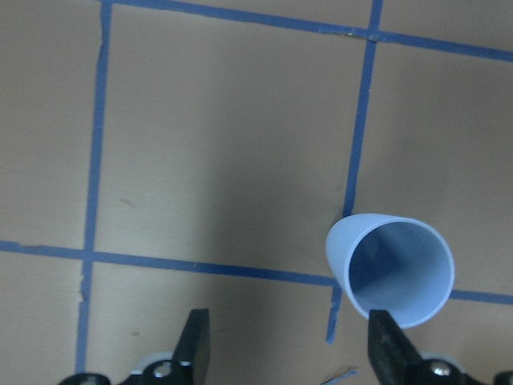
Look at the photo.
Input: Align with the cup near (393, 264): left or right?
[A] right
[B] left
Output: A
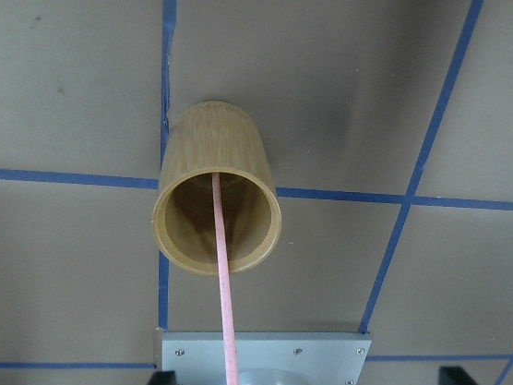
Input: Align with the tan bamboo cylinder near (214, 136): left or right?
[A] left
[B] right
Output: A
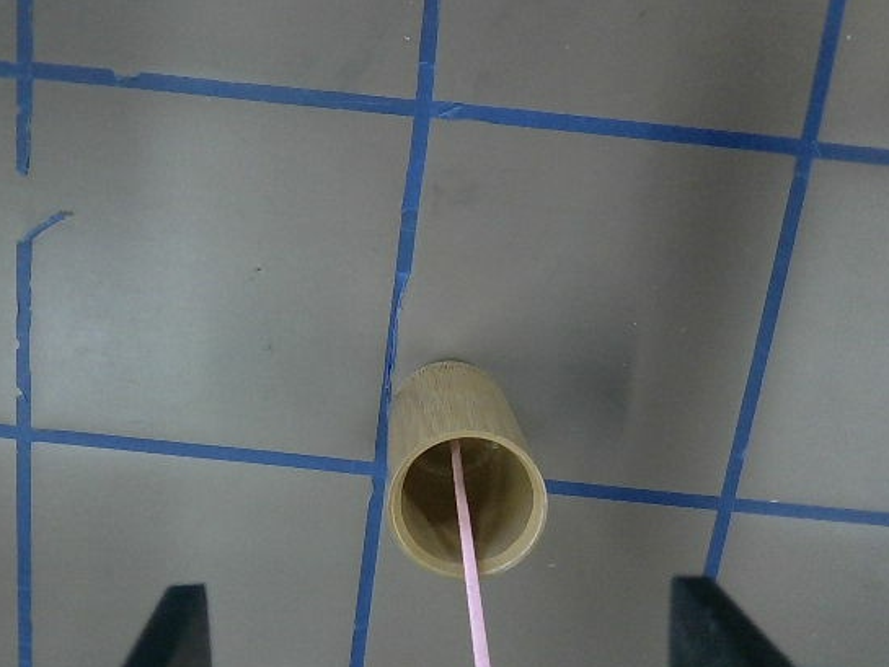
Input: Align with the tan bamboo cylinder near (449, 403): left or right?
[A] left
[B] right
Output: B
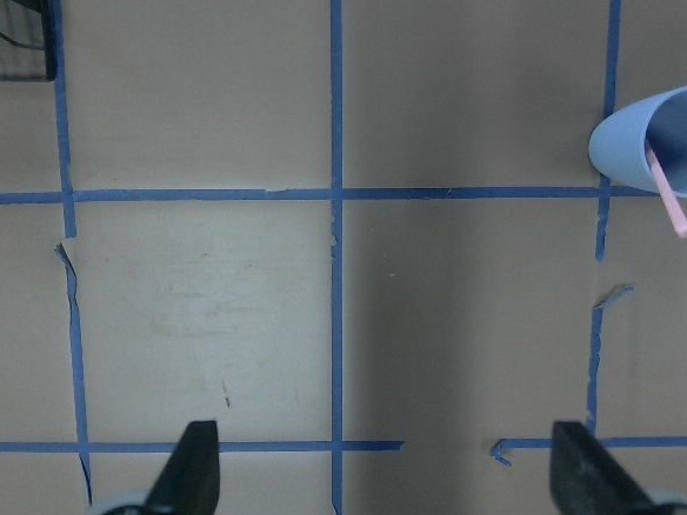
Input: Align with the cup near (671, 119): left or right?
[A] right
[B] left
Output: A
